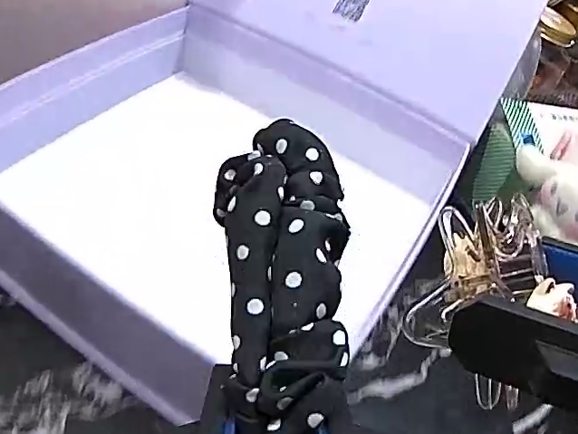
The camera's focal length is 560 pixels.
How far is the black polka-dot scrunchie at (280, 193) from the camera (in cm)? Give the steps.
Real span: about 2.2 cm
Edges: (233, 346), (347, 341)
Apparent span = sqrt((347 - 233)^2 + (346 - 341)^2) = 114 px
Distance from the camera = focal length * real span / apparent span = 560 * 2.2 / 114 = 10.8 cm
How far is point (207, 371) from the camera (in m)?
0.190
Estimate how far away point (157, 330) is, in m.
0.193
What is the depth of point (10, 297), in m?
0.246
